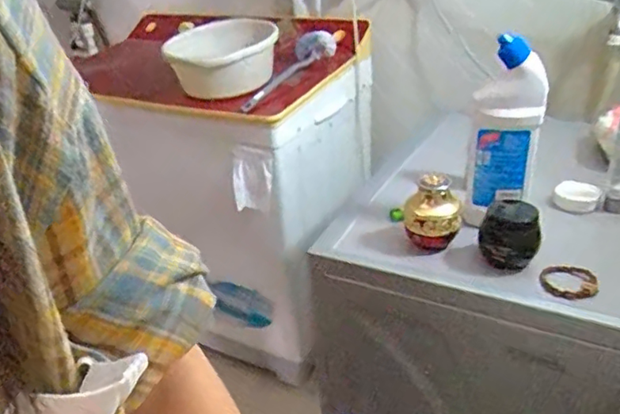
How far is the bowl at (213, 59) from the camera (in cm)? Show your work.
Opposite edges: (164, 60), (279, 31)
Physical size ~ 27.6 cm
Size in the image = sqrt((279 - 164)**2 + (60 - 31)**2) = 119 px
Focal length ~ 560 px
Depth = focal length * physical size / size in the image = 560 * 27.6 / 119 = 129.9 cm
